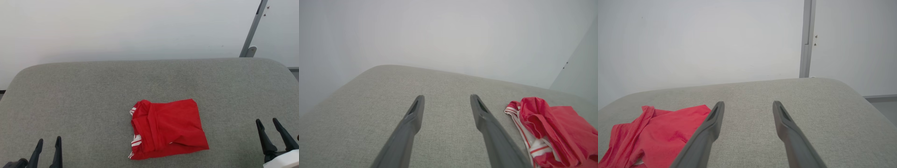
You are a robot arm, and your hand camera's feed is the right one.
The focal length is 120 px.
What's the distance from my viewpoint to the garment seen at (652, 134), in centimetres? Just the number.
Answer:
23.2
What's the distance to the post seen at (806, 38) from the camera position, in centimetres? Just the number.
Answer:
61.3
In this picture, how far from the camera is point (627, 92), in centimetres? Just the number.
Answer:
81.8
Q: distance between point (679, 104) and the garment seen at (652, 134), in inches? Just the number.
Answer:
6.7
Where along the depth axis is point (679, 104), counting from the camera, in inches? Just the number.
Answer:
15.5
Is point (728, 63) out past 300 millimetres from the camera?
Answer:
yes
